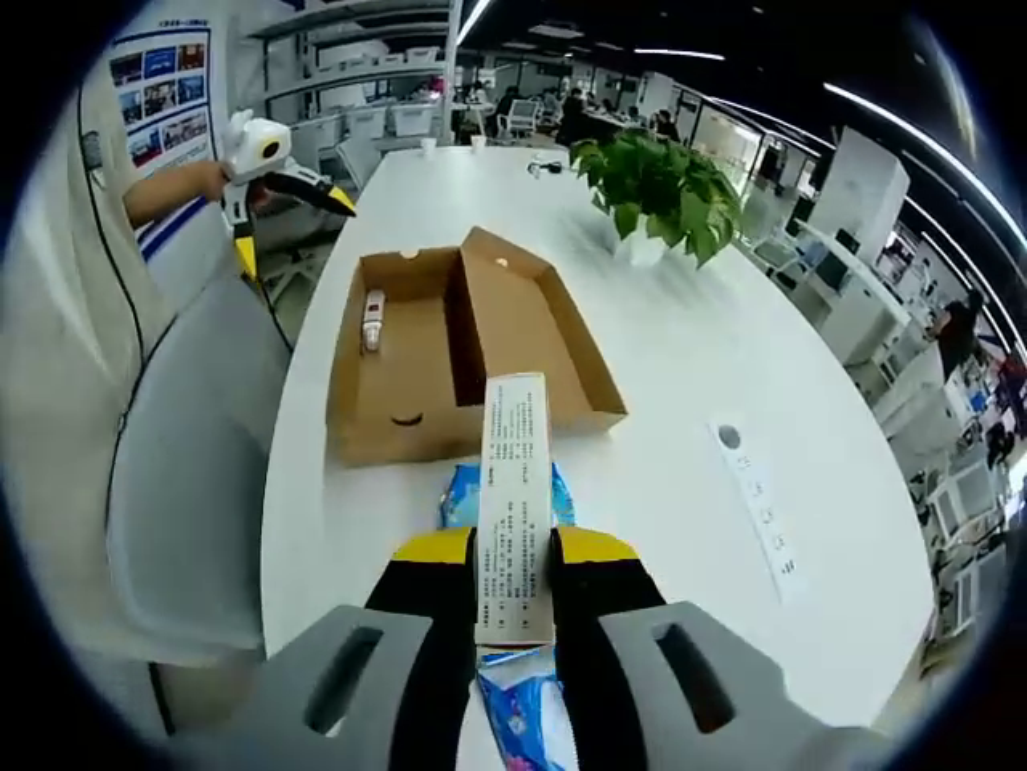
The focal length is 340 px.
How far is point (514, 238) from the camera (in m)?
0.69
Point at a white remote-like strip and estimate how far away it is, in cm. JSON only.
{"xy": [755, 498], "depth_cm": 34.2}
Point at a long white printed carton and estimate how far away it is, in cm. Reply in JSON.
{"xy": [517, 482], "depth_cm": 12.4}
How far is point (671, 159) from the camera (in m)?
0.45
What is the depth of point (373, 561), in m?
0.27
